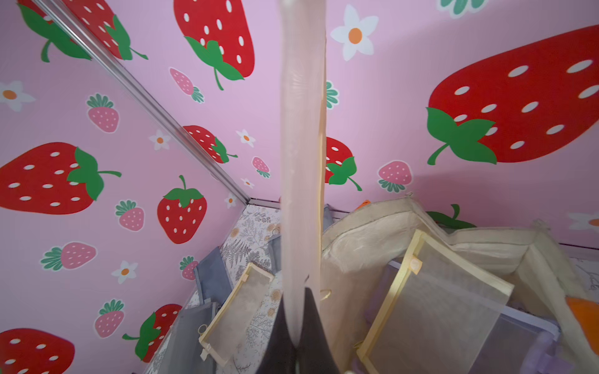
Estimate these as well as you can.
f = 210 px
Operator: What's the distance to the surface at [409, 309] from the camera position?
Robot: about 299 mm
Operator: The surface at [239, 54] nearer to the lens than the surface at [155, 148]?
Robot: yes
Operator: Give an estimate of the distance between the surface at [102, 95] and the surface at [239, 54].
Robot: about 468 mm
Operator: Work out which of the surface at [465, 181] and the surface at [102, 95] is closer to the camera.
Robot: the surface at [465, 181]
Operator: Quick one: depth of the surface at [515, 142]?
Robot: about 289 mm
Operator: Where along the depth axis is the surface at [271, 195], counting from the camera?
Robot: about 821 mm
